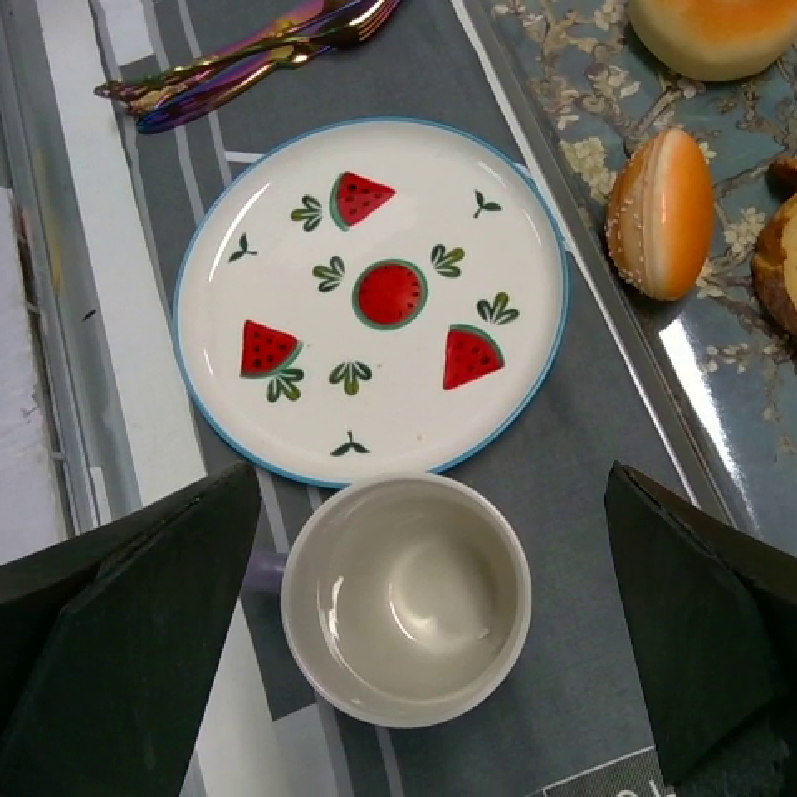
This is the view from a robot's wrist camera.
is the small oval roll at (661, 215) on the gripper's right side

Yes

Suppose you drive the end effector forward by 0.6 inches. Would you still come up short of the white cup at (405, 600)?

Yes

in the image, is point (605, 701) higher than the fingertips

No

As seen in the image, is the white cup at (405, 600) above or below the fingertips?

Below

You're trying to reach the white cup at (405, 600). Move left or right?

Left

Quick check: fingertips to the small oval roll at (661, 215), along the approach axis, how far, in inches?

6.7 inches

